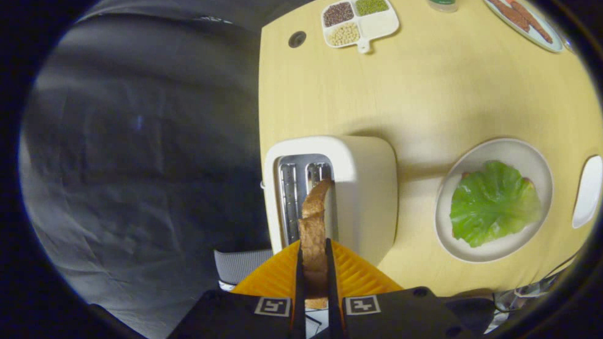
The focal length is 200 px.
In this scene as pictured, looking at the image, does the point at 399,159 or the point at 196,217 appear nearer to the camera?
the point at 399,159

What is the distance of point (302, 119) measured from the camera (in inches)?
16.12

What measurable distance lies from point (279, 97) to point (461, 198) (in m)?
0.433

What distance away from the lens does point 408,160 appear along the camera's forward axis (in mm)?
285

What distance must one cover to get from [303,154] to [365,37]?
0.281 m

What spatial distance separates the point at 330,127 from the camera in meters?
0.369

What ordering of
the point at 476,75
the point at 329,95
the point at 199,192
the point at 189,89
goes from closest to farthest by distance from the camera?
the point at 476,75 → the point at 329,95 → the point at 189,89 → the point at 199,192

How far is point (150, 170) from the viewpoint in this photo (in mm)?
487

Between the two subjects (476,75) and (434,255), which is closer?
(476,75)

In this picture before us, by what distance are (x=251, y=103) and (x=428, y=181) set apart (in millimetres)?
624

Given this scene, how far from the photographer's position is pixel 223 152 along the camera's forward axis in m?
0.652

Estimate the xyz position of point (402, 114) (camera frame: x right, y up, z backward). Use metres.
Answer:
(0.159, 0.101, -0.279)

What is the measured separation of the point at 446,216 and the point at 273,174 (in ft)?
0.849

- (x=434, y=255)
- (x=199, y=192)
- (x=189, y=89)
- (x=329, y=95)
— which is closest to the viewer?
(x=434, y=255)

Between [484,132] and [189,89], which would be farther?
[189,89]

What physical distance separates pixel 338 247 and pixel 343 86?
32.4 centimetres

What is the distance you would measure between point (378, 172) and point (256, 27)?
0.650 metres

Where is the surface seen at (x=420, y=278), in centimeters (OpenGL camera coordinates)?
(21.9, -24.0, -27.8)

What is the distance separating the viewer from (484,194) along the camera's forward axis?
181mm

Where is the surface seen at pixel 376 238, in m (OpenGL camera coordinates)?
(0.091, -0.098, -0.223)

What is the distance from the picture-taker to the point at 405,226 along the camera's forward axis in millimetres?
298

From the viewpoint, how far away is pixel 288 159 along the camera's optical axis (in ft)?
0.756

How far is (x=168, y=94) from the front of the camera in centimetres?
47.0
